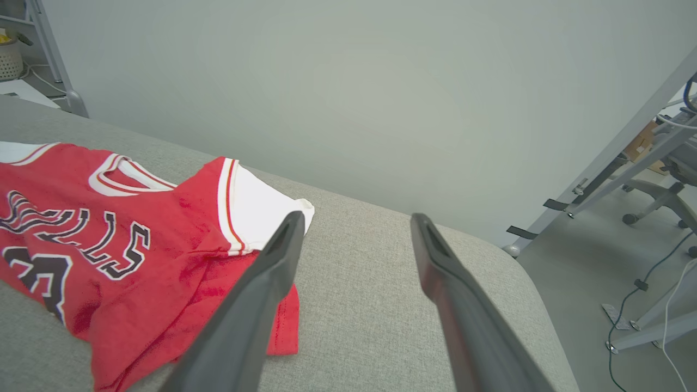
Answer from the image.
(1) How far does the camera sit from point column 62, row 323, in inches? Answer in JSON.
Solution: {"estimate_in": 7.1}
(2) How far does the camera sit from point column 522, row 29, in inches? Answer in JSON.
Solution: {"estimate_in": 15.1}
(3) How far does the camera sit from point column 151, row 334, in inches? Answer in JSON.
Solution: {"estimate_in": 6.9}
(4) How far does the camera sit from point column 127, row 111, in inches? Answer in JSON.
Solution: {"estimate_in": 25.6}
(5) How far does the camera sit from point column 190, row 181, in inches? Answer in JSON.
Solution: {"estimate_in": 12.2}
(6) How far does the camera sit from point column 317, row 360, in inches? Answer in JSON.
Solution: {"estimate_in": 8.9}
